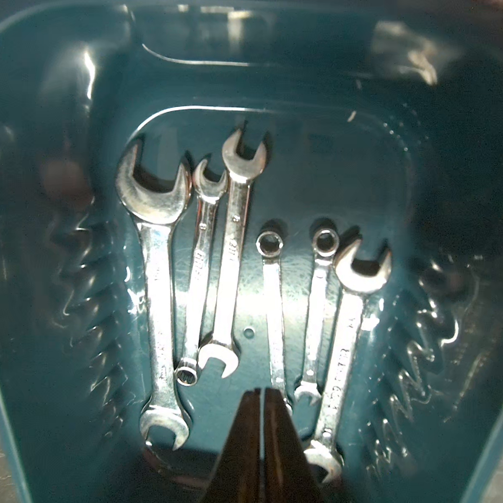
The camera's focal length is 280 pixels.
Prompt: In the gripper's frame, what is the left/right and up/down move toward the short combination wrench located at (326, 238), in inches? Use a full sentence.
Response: The sideways and vertical offset from the gripper's axis to the short combination wrench located at (326, 238) is 1.2 inches to the right and 1.2 inches up.

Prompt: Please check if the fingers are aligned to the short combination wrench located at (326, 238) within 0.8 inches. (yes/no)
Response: No

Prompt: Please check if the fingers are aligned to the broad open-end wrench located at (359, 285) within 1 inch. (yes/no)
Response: No

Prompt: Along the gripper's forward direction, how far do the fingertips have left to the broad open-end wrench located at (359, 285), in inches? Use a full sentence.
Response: In the pointing direction, the distance still to close between the jaws and the broad open-end wrench located at (359, 285) is 2.1 inches.

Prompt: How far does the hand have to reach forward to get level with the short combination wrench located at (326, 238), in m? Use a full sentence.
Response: Depth-wise, along the approach, the short combination wrench located at (326, 238) lies in front of the fingers by 0.060 metres.

